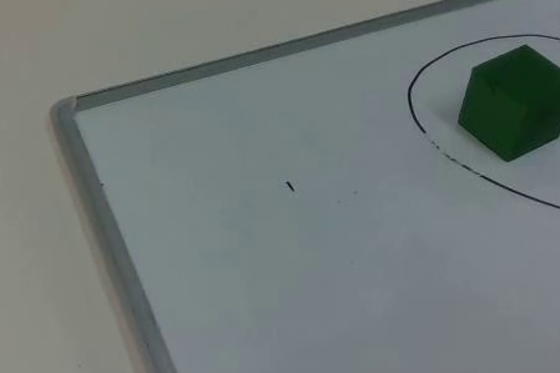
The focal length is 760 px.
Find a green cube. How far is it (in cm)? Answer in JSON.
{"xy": [520, 95], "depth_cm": 50.0}
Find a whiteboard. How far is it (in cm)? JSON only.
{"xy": [341, 272], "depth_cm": 47.5}
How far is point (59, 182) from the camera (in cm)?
53.8
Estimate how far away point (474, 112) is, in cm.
53.3
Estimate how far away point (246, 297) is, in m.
0.465
